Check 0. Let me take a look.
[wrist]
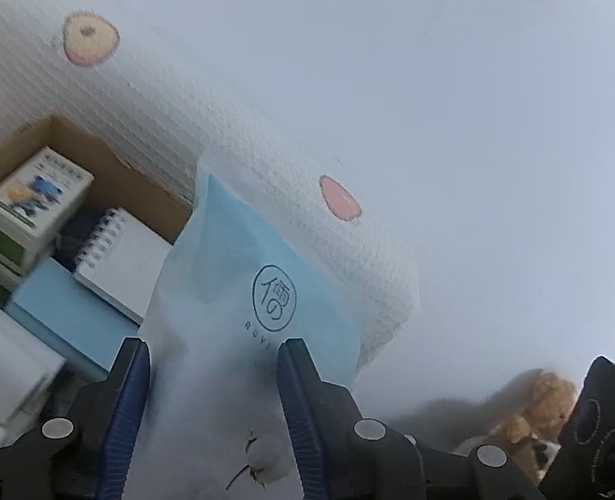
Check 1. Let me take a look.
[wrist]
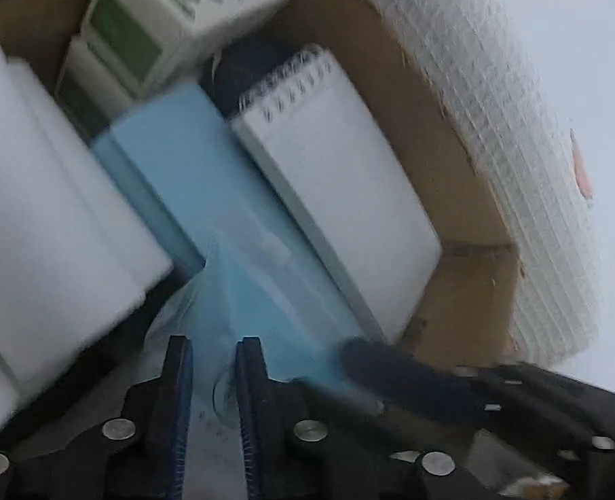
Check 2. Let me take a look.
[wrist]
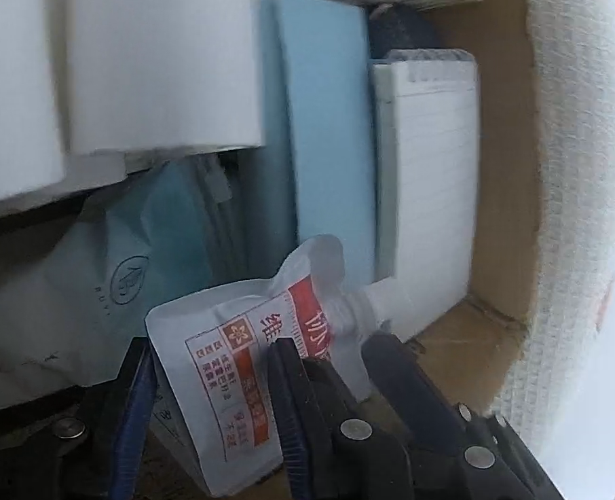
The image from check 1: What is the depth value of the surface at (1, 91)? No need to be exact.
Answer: 0.08 m.
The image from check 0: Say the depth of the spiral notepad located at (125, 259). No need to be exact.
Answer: 0.27 m.
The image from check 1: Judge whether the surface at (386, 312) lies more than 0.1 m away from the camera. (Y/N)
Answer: Y.
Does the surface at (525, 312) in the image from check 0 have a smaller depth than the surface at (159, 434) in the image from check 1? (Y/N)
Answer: N.
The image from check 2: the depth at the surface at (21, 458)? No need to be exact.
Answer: 0.05 m.
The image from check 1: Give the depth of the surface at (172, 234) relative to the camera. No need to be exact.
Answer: 0.13 m.
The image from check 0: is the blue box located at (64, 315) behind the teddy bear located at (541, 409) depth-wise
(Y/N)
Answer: N.
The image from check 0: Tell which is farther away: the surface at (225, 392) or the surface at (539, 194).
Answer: The surface at (539, 194).
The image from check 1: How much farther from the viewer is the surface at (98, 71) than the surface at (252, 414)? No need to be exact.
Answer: 0.05 m.
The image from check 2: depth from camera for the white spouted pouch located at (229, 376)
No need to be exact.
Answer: 0.12 m.
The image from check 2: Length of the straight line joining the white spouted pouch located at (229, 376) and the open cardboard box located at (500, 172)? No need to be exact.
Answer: 0.18 m.
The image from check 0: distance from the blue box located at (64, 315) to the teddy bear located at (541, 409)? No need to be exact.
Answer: 0.72 m.
